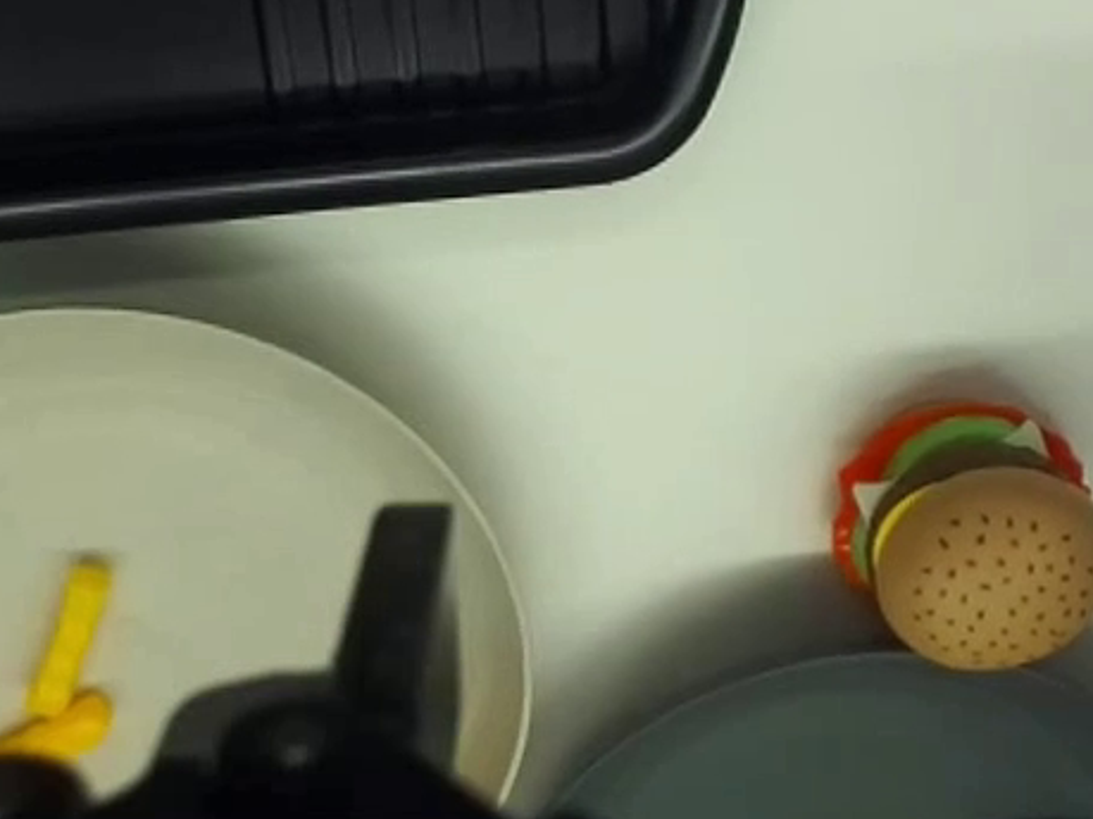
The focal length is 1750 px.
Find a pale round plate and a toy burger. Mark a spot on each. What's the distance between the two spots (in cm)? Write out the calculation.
Pale round plate: pixel (134, 439), depth ≈ 51.7 cm
Toy burger: pixel (970, 541), depth ≈ 49.4 cm
Offset in the image plane ≈ 24.4 cm
Depth offset = 51.7 - 49.4 = 2.3 cm
Distance = √(offset in the image plane² + depth offset²) = √(24.4² + 2.3²) = 24.5 cm
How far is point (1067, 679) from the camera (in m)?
0.57
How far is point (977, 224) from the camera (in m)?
0.51
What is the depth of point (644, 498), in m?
0.54
